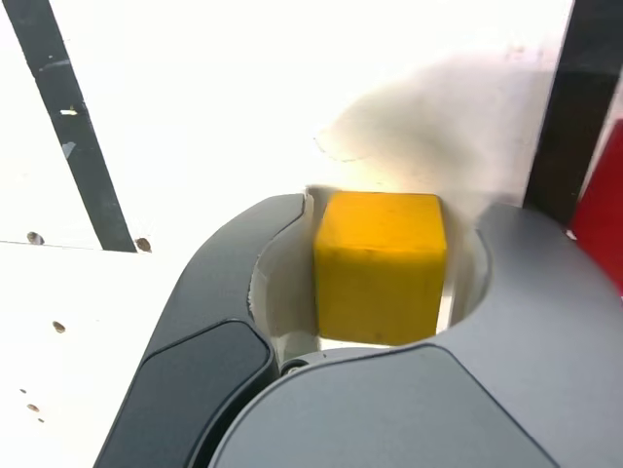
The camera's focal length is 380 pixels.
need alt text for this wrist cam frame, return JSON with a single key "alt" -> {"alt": "Dark grey gripper fingers around a block on a white surface with black strips"}
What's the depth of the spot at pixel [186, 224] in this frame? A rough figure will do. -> 17 centimeters
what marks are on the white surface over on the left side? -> There are several small dark holes or spots, plus a thin line and a black strip.
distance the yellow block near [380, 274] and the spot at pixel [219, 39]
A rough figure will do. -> 10 centimeters
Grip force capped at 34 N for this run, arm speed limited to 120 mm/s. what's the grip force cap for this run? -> The grip force is capped at 34 N.
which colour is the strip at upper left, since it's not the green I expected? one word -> Black
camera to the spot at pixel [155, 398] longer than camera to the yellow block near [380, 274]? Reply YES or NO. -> NO
